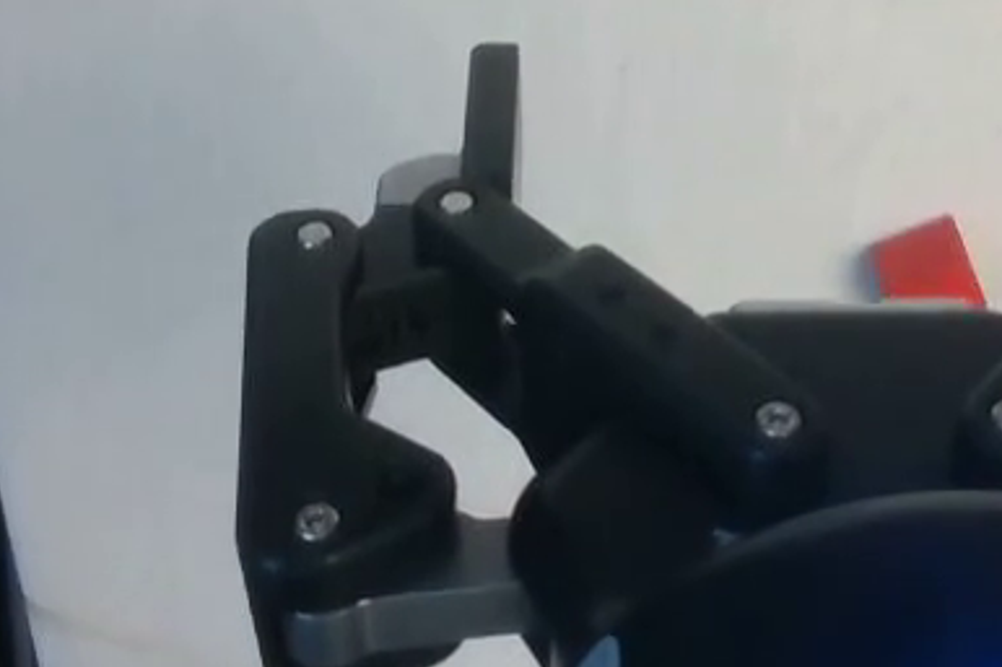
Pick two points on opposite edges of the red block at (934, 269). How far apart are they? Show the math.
Physical span ~ 3.0 cm
Endpoints: (884, 288), (969, 257)
Span in the image = sqrt((969 - 884)**2 + (288 - 257)**2) = 90 px
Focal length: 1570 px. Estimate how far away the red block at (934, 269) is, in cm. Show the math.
Distance from the camera = focal length * physical span / span in the image = 1570 * 3.0 / 90 = 52.3 cm
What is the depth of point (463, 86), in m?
0.506
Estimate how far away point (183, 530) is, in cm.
63.1
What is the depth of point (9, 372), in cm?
57.9
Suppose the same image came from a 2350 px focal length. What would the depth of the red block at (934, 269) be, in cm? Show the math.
Distance from the camera = focal length * physical span / span in the image = 2350 * 3.0 / 90 = 78.3 cm
